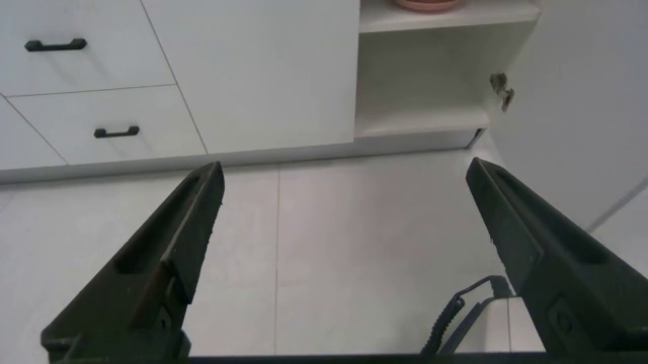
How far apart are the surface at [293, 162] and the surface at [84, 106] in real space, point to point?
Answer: 54 cm.
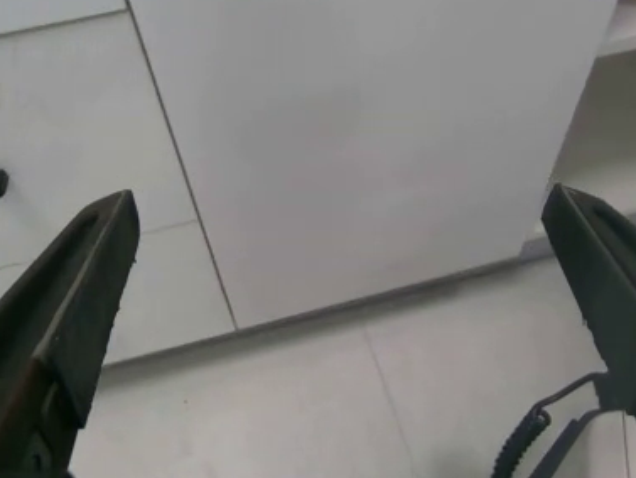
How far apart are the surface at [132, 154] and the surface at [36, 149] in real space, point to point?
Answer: 7 cm.
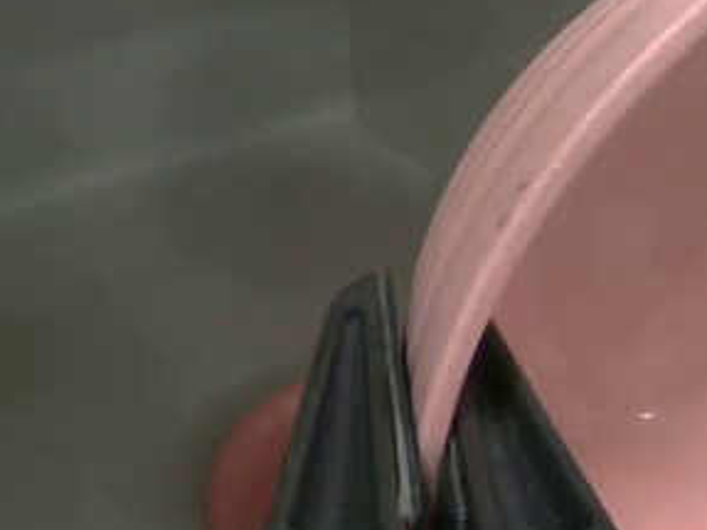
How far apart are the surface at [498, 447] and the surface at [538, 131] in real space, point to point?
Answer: 3 cm.
